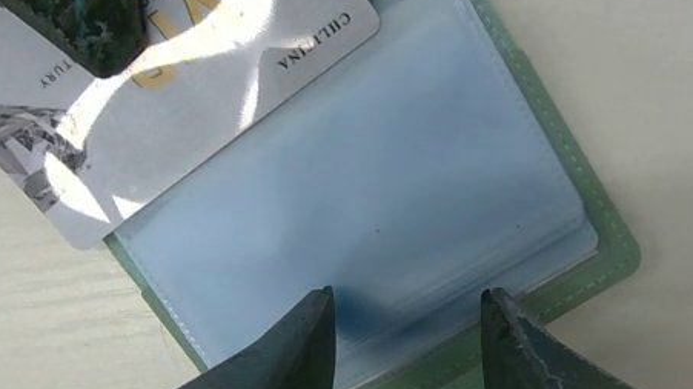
What is the lateral distance, with direction, from the gripper tips to the pale grey credit card at pixel [255, 6]?
Left by 3 centimetres.
How much distance separates the camera from the pale grey credit card at pixel [255, 6]?
14 centimetres.
